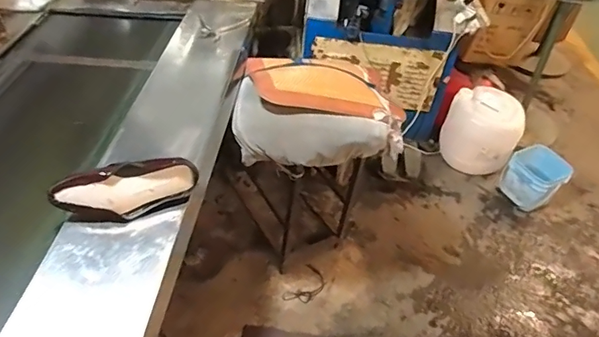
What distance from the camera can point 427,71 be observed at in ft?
6.93

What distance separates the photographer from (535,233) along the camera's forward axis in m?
1.98

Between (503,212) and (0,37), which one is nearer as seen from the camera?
(503,212)

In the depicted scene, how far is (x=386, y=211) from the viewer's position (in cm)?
216.4

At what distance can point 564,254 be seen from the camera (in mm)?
1897

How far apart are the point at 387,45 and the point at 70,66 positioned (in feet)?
4.46

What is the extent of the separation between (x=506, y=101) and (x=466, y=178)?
0.41 meters

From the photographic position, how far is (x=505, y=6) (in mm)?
2176

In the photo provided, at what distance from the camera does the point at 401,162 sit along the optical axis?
7.427ft

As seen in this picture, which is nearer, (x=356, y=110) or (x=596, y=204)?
(x=356, y=110)

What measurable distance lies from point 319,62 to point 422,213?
36.90 inches

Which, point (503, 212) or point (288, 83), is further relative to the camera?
point (503, 212)

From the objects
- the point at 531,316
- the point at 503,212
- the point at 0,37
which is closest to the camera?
the point at 531,316

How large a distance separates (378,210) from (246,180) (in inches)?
29.26

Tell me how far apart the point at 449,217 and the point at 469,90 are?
0.66m

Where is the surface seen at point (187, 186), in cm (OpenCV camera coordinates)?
(-24.5, 3.8, 101.0)

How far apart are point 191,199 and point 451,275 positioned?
4.091 ft

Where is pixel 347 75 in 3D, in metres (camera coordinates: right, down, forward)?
(0.151, -0.292, 1.454)

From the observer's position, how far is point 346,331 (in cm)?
169.9

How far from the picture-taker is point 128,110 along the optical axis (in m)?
1.38

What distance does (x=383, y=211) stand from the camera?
216.9 centimetres

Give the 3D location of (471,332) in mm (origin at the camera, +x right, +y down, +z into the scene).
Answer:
(616, 588, 1659)

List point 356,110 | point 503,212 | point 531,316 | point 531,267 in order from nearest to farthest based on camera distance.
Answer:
1. point 356,110
2. point 531,316
3. point 531,267
4. point 503,212
